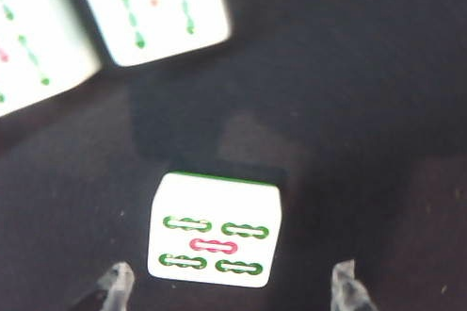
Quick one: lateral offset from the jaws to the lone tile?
Left: 0.9 centimetres.
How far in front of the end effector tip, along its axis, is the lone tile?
4.6 centimetres.
